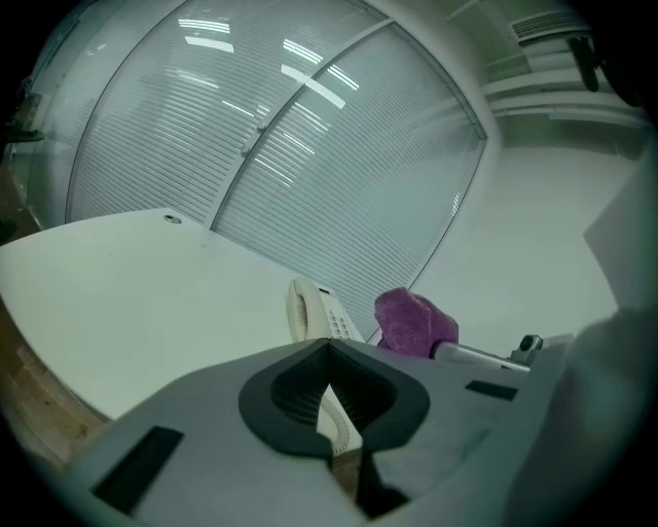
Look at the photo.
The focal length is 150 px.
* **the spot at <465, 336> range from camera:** 22.7 in.
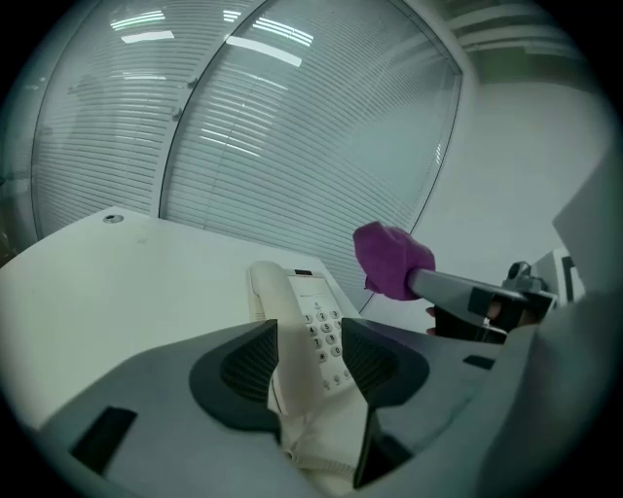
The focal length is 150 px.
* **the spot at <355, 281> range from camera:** 30.3 in.
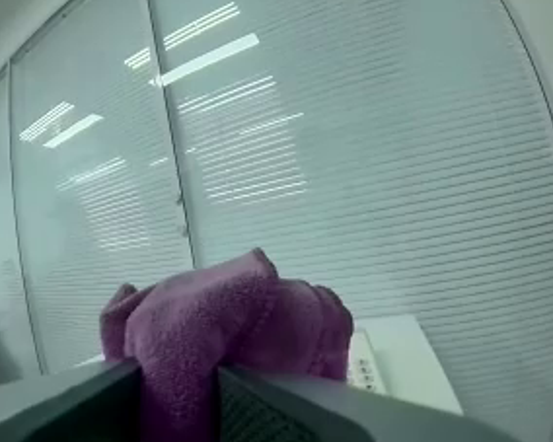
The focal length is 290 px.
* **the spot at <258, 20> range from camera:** 33.4 in.
